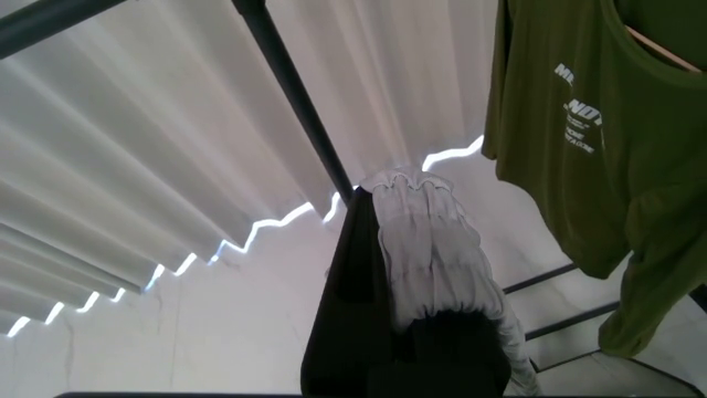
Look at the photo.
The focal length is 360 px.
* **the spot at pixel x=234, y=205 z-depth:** 1.42 m
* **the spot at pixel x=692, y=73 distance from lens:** 0.29 m
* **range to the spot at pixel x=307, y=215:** 1.51 m
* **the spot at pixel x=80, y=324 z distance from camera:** 1.57 m
